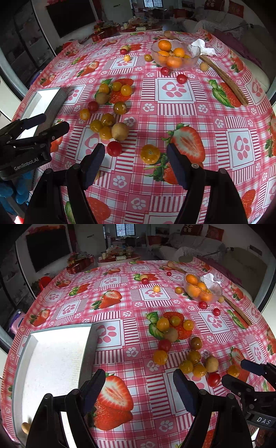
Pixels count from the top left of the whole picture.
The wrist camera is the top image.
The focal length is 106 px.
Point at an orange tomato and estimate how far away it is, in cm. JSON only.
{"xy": [149, 154], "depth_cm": 12.2}
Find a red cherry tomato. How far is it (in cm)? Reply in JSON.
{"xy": [113, 148], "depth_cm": 13.4}
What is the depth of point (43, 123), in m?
0.176
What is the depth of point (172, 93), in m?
0.187
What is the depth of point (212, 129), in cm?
13.6
